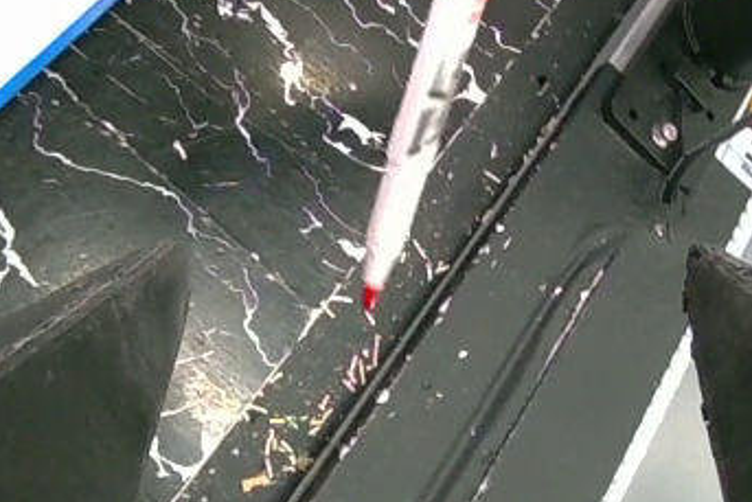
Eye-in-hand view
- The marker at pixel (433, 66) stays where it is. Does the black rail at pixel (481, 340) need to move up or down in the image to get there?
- up
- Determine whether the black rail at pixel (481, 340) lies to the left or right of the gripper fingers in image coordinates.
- right
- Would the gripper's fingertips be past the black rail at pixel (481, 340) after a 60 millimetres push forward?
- no
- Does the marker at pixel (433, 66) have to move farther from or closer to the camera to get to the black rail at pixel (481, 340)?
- farther
